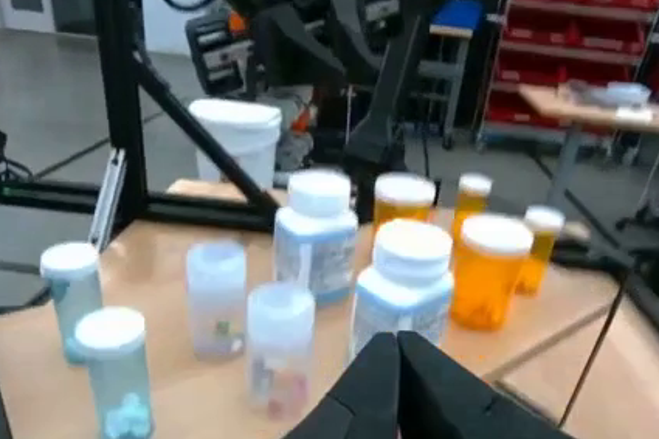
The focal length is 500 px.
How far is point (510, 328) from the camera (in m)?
0.33
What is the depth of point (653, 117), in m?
2.43
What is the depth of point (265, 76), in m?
0.39
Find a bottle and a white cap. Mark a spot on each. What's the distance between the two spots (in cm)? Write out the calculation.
Bottle: at (407, 283), depth: about 24.3 cm
White cap: at (69, 261), depth: about 24.0 cm
Gap in the image plane: about 16.4 cm
Depth gap = 24.3 - 24.0 = 0.3 cm
Distance = sqrt(gap in the image plane^2 + depth gap^2) = sqrt(16.4^2 + 0.3^2) = 16.4 cm
